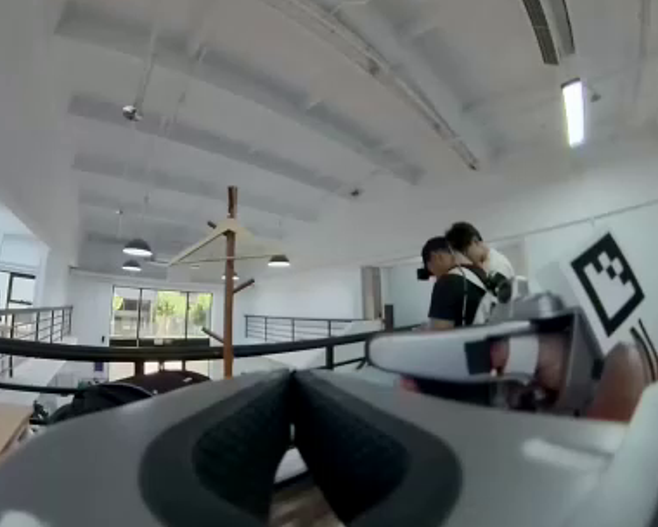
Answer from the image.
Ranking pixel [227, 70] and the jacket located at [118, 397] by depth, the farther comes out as pixel [227, 70].
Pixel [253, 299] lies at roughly 6.6 metres from the camera.
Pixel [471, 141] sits 3.4 metres from the camera.
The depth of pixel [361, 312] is 5.9 metres.
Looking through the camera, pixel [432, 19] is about 1.7 metres away.
